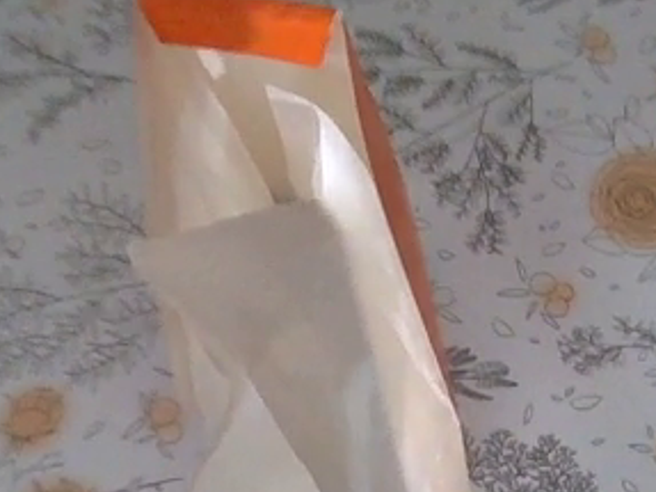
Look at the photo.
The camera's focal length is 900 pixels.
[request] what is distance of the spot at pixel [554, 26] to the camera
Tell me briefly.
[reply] The spot at pixel [554, 26] sits about 36.4 centimeters away.
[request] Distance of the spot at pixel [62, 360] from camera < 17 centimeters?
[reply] nope
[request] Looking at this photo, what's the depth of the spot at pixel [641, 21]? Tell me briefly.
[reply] It's 36.4 centimeters away.
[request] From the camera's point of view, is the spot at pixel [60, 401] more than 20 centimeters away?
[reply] yep
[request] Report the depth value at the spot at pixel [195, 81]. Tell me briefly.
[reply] The spot at pixel [195, 81] sits about 21.5 centimeters away.
